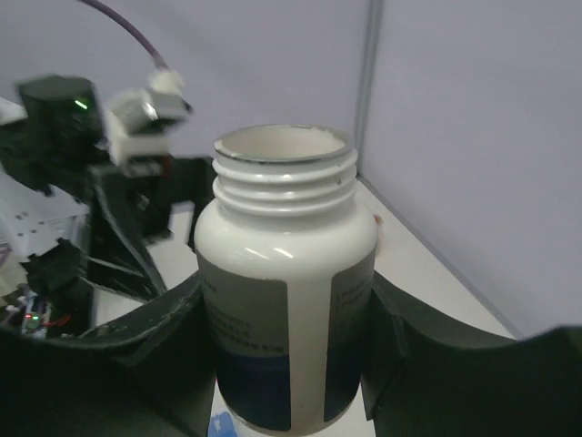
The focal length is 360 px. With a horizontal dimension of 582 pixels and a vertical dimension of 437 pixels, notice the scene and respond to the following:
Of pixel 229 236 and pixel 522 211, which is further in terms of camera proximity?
pixel 522 211

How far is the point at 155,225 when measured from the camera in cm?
34.4

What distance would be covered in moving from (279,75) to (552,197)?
24.97 inches

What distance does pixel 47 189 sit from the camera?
1.201 feet

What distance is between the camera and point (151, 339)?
0.07m

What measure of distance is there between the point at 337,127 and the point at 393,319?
0.98 meters

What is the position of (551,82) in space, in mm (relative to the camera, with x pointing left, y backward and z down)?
(-384, -519, -205)

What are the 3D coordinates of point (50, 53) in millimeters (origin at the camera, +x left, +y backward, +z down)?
(461, -667, -319)

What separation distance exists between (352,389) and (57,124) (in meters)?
0.33

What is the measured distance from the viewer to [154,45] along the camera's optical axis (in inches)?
29.41

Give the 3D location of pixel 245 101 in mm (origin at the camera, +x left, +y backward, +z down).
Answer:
(116, -884, -299)

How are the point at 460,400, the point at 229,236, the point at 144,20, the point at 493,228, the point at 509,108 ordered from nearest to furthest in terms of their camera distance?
the point at 460,400, the point at 229,236, the point at 509,108, the point at 493,228, the point at 144,20

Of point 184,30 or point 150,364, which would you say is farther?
point 184,30

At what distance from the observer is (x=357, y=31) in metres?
0.87

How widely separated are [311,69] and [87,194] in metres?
0.74

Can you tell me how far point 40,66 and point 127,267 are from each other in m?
0.62

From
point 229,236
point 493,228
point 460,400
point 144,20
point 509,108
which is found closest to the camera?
point 460,400

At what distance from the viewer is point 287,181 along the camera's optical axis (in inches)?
3.00

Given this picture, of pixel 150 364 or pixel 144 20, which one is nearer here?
pixel 150 364

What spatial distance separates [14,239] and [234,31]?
593 millimetres

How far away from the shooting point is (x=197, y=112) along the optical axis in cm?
85.9

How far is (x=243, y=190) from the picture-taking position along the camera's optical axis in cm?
8.1

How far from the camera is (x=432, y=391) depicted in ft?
0.21
